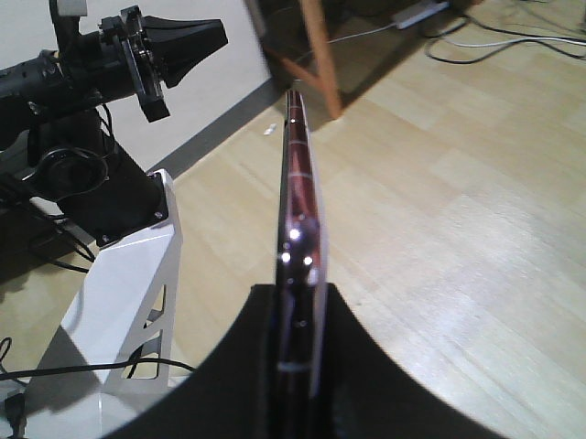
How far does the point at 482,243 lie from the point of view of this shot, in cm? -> 124.9
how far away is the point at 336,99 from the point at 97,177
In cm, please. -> 126.7
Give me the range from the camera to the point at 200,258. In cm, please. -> 145.9
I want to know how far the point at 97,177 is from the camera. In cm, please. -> 43.3
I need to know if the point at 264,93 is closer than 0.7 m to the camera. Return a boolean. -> false
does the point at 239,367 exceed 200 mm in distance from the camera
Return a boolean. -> false
